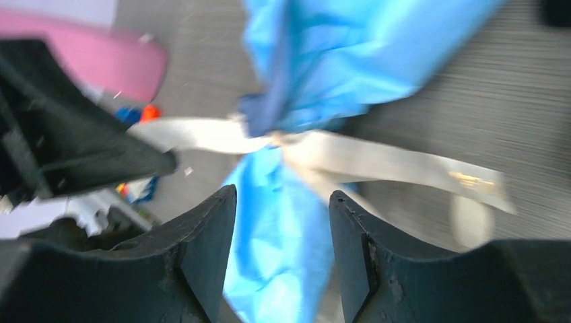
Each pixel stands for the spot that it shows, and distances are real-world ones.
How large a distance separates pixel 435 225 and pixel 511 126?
0.092 metres

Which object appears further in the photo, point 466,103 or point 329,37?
point 466,103

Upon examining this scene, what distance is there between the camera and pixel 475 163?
220 mm

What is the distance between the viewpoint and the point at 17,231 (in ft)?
2.009

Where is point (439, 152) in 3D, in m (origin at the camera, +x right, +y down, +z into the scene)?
(0.123, -0.008, 0.234)

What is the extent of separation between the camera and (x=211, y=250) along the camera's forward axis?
0.341ft

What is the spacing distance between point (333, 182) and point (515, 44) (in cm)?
16.3

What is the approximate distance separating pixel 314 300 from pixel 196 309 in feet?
0.560

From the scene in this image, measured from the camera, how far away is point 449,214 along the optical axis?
0.753 ft

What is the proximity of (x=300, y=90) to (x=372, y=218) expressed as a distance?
13.5 cm

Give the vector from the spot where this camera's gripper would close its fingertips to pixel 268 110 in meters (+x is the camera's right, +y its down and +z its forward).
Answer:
(-0.010, -0.053, 0.055)

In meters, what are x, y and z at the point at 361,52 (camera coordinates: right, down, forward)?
(0.050, -0.075, 0.196)

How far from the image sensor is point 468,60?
0.223 m

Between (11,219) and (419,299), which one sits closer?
(419,299)

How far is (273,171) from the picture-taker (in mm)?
235

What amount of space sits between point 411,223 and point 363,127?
0.094m

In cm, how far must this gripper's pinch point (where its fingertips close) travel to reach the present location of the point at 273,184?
8.9

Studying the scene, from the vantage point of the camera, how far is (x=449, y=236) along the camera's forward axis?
0.230m

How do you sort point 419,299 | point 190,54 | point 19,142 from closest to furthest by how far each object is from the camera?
point 419,299 → point 19,142 → point 190,54

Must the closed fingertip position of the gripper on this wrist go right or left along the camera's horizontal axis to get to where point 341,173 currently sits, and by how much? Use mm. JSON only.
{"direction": "right", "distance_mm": 45}

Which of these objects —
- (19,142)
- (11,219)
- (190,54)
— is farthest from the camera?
(11,219)

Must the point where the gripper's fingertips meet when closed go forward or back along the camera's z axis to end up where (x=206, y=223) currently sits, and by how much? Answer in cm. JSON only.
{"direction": "back", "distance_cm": 5.2}

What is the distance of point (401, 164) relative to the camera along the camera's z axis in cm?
22.9

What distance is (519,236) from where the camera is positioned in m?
0.205

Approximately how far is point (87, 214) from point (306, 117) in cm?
58.0

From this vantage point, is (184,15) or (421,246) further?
(184,15)

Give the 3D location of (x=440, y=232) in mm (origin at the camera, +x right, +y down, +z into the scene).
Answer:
(123, 57, 234)
